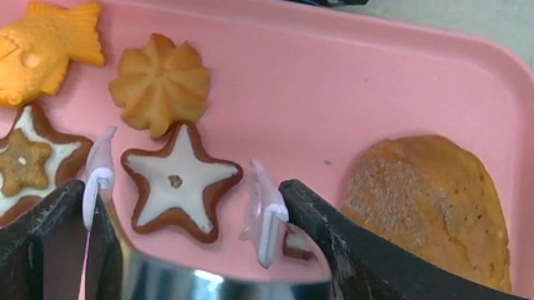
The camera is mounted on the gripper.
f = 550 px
**Question:** What's the forward offset of the pink tray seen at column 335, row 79 from the fingertips along the tool axis? Tell me briefly.
**Answer:** Around 85 mm to go.

**Question:** Tell me if the tool tip is pointed at the star-shaped pastry seen at column 184, row 179 with no more than 40 mm of miss. Write 1 for yes and 0 for no.
**Answer:** 0

**Question:** Depth reading at the star-shaped pastry seen at column 184, row 179? Tell me briefly.
**Answer:** It's about 219 mm away.

**Question:** is the pink tray left of the jaws
Write 1 for yes and 0 for no.
**Answer:** 0

